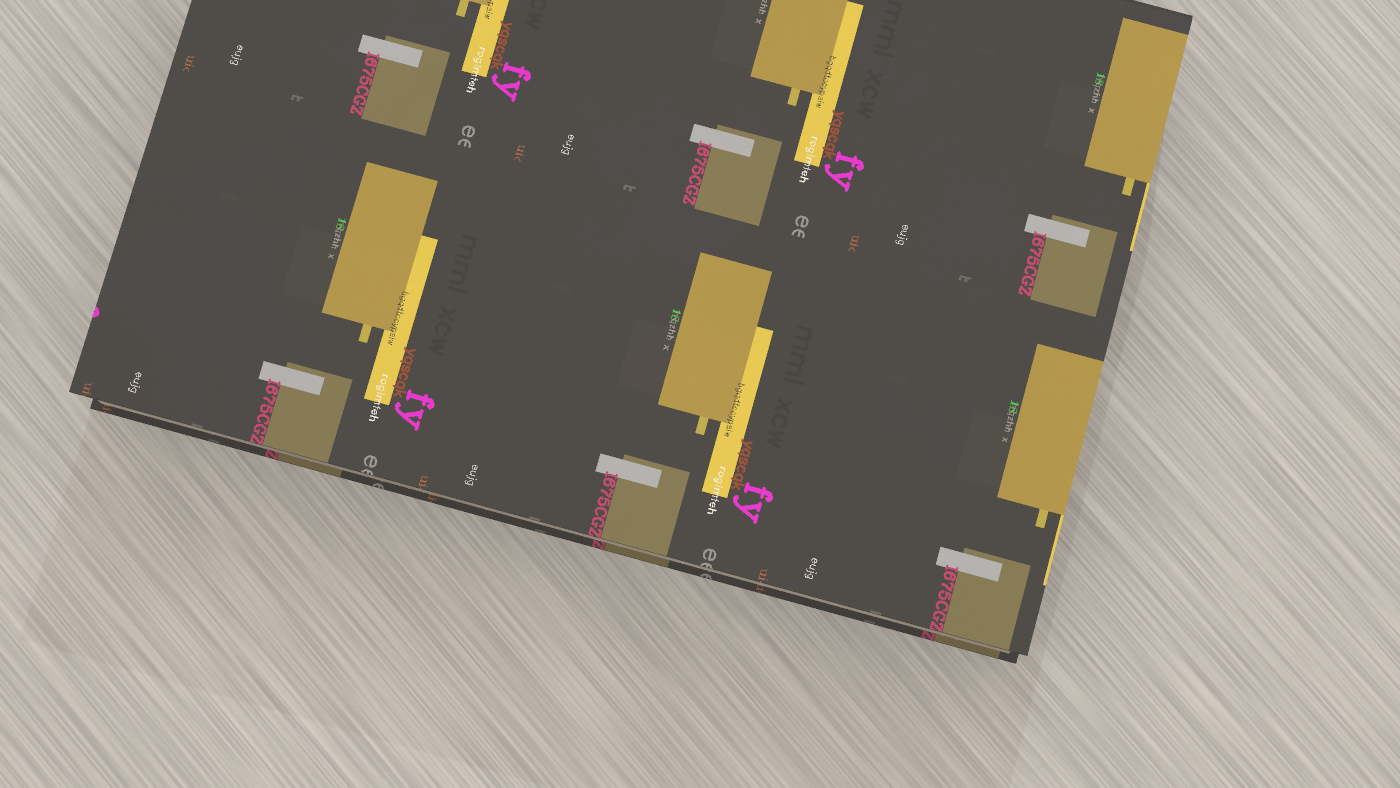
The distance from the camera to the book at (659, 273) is 0.60 m.
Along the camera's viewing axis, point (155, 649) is 0.61 m out.
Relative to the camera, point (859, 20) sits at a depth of 0.61 m.
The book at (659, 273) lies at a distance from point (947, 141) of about 0.06 m.
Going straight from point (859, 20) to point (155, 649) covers 0.19 m.
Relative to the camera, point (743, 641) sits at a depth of 0.61 m.
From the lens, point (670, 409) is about 0.60 m away.
